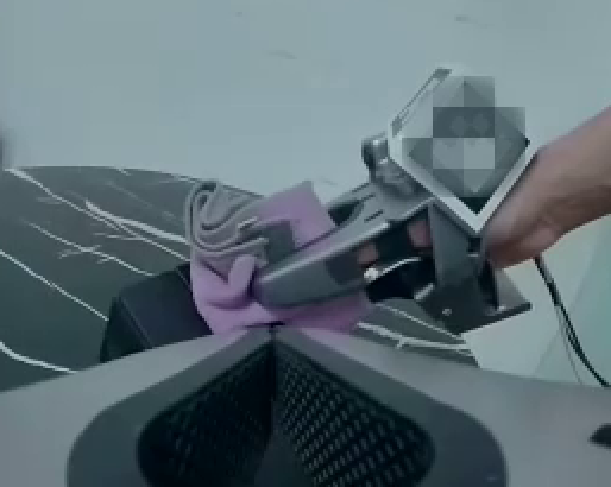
farther object (point (250,305) | point (89,176)): point (89,176)
point (238,348) depth (from camera): 10.4 cm
camera-to-point (15,48) distance: 90.8 cm
point (51,46) distance from lens: 86.1 cm
point (562,222) camera distance: 19.9 cm
